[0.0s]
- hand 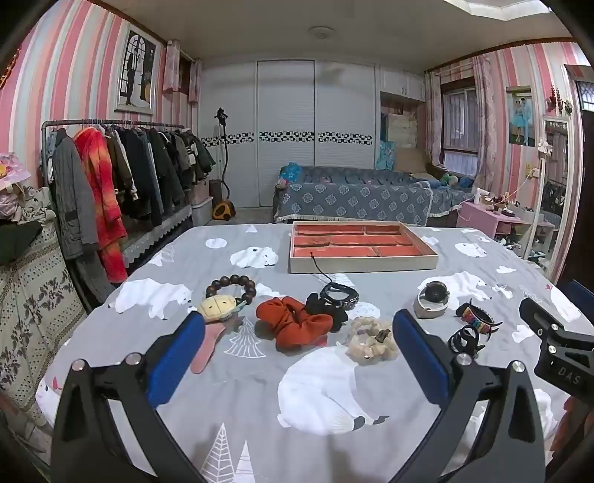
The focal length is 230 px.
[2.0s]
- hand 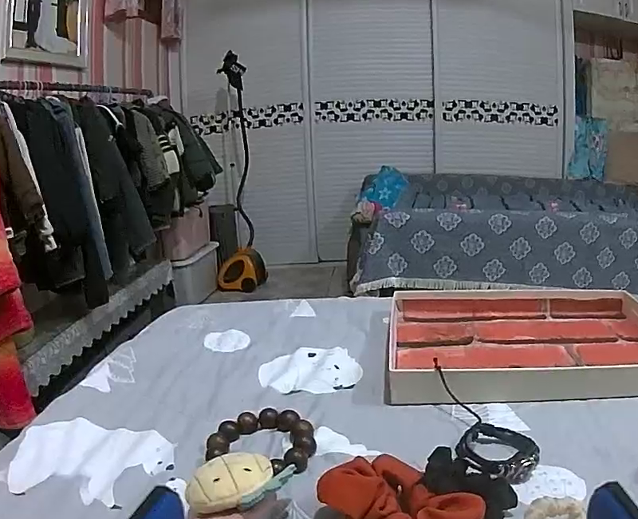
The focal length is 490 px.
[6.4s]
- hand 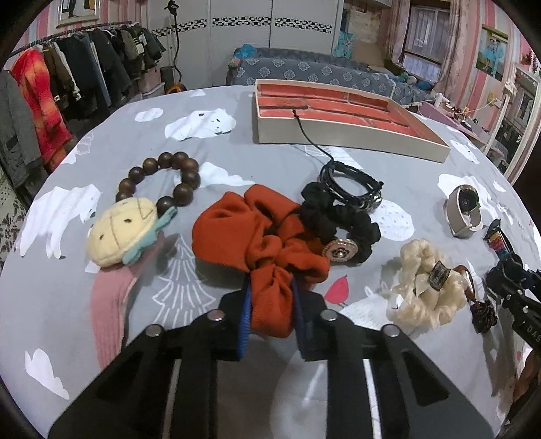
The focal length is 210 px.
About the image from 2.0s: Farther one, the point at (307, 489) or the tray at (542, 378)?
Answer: the tray at (542, 378)
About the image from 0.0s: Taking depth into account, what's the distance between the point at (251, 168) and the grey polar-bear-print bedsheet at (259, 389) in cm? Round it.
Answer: 371 centimetres
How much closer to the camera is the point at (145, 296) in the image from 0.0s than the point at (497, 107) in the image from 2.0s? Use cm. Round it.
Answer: 311 centimetres
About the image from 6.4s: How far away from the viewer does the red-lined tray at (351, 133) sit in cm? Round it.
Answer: 24 centimetres
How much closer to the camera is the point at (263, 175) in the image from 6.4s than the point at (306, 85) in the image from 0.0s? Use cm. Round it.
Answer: 283 centimetres
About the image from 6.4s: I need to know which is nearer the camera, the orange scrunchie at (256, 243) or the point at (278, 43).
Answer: the orange scrunchie at (256, 243)
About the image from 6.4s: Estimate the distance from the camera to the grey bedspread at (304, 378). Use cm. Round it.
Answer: 9 centimetres
